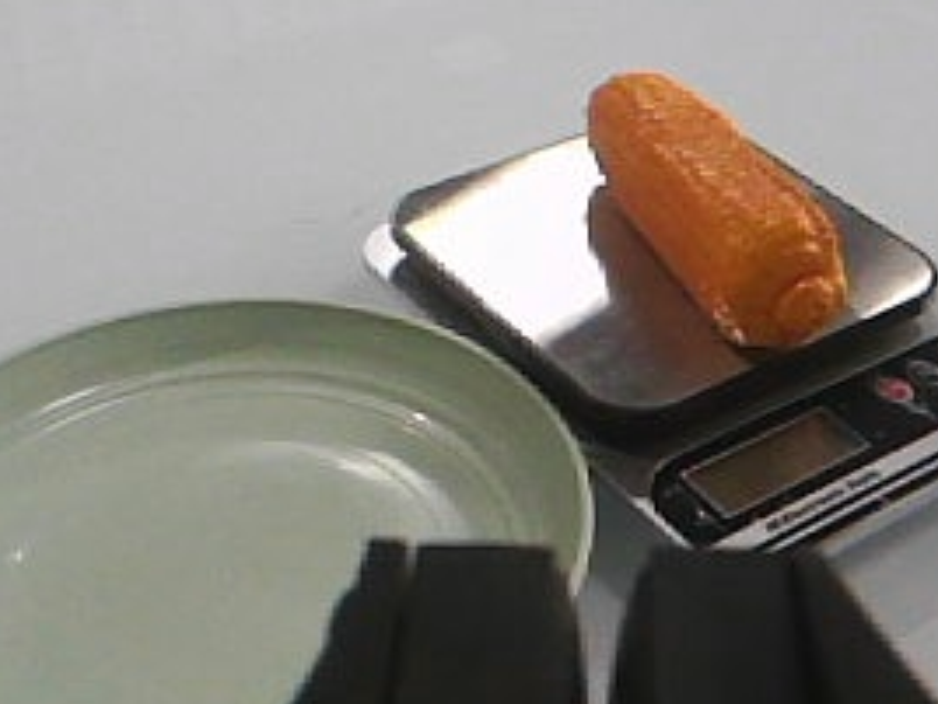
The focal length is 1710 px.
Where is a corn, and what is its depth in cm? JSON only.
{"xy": [743, 236], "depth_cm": 48.7}
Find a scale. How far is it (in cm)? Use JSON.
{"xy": [733, 446], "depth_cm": 48.9}
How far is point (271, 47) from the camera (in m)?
0.747
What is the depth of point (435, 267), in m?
0.537
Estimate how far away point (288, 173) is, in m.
0.659
